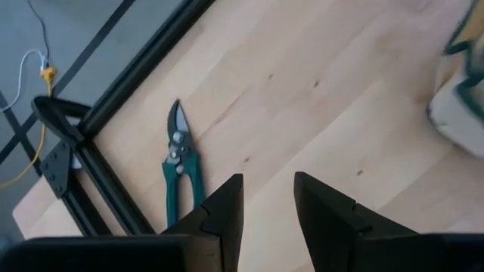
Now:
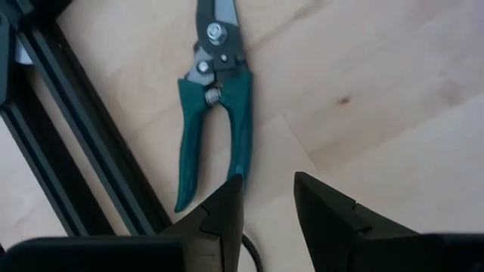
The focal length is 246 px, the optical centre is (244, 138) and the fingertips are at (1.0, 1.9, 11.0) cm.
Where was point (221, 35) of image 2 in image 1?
[180, 137]
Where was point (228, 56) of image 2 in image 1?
[185, 147]
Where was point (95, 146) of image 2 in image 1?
[118, 208]
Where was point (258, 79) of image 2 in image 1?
[202, 156]
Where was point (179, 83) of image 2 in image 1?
[162, 165]
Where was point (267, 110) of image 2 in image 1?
[209, 172]
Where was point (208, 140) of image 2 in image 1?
[181, 194]
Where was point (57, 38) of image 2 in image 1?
[95, 150]
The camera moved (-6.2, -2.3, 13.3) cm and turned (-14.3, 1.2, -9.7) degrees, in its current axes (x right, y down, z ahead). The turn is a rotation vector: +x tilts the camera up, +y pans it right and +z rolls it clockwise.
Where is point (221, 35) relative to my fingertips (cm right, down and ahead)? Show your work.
Match in image 1: (180, 137)
Lens distortion: small
Corrected for the turn = (180, 137) rotated by (14.3, -1.2, 9.7) degrees = (178, 62)
Disparity in x = 178 - 221 = -43 px
Pixels from centre = 178 - 244 = -66 px
Depth = (focal length * move right - pixels from centre * move ahead) / disparity = (246 * (-6.2) - (-66) * 13.3) / (-43) = (-1525.2 - (-877.8)) / (-43) = -647.4 / (-43) = 15.1 cm
Right of the camera = (x - centre x) * depth / focal length = (221 - 244) * 15.1 / 246 = -1.4 cm
Down from the camera = (y - centre y) * depth / focal length = (35 - 138) * 15.1 / 246 = -6.3 cm
Offset = (right, down, depth) - fingertips = (-1.4, -6.3, 15.1) - (1.0, 1.9, 11.0) = (-2.4, -8.2, 4.1) cm
Would the fingertips close on that exact spot? no
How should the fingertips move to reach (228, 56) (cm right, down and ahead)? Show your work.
Match in image 1: (185, 147)
Lens distortion: small
Corrected for the turn = (185, 147) rotated by (14.3, -1.2, 9.7) degrees = (182, 74)
Disparity in x = 182 - 228 = -46 px
Pixels from centre = 182 - 244 = -62 px
Depth = (focal length * move right - pixels from centre * move ahead) / disparity = (246 * (-6.2) - (-62) * 13.3) / (-46) = (-1525.2 - (-824.6)) / (-46) = -700.6 / (-46) = 15.2 cm
Right of the camera = (x - centre x) * depth / focal length = (228 - 244) * 15.2 / 246 = -1.0 cm
Down from the camera = (y - centre y) * depth / focal length = (56 - 138) * 15.2 / 246 = -5.1 cm
Offset = (right, down, depth) - fingertips = (-1.0, -5.1, 15.2) - (1.0, 1.9, 11.0) = (-2.0, -7.0, 4.2) cm
Would the fingertips close on that exact spot? no
